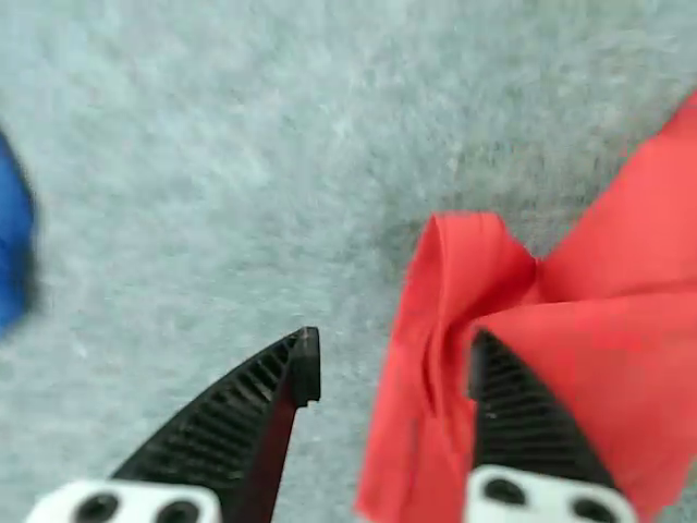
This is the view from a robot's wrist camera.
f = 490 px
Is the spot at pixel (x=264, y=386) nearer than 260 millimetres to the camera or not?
yep
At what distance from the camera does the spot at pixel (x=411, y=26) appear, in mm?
192 millimetres
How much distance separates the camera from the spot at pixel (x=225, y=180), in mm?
186 millimetres
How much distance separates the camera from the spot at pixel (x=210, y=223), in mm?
185 millimetres
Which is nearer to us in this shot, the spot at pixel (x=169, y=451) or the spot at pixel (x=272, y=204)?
the spot at pixel (x=169, y=451)
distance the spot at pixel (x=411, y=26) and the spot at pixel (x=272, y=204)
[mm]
87 millimetres
